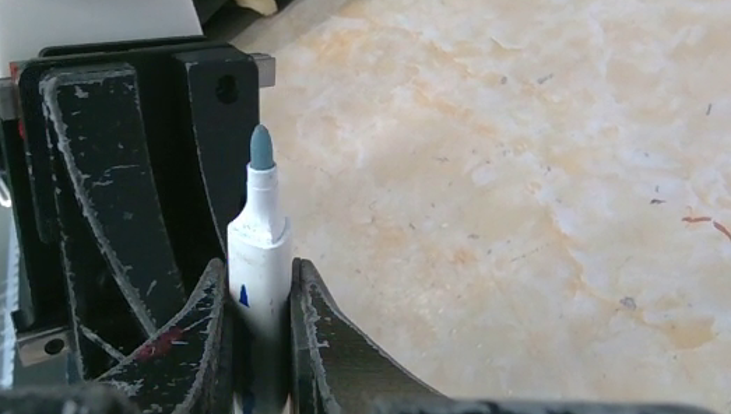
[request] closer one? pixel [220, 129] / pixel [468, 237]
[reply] pixel [220, 129]
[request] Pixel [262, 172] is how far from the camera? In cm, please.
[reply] 11.0 cm
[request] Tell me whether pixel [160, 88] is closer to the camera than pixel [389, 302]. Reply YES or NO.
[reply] YES
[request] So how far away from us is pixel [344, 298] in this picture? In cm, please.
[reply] 36.8 cm
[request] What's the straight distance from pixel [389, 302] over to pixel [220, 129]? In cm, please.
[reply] 22.1 cm
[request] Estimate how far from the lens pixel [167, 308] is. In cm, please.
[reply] 14.1 cm
